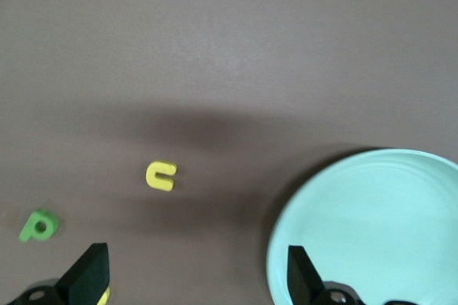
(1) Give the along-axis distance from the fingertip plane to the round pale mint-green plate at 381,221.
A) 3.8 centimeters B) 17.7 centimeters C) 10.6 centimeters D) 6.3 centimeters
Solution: C) 10.6 centimeters
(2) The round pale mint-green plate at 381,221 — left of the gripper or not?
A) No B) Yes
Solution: A) No
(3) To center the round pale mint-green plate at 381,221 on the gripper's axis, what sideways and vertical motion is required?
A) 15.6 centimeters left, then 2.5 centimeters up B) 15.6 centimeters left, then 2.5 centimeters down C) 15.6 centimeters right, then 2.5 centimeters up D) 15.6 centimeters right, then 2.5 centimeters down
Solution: D) 15.6 centimeters right, then 2.5 centimeters down
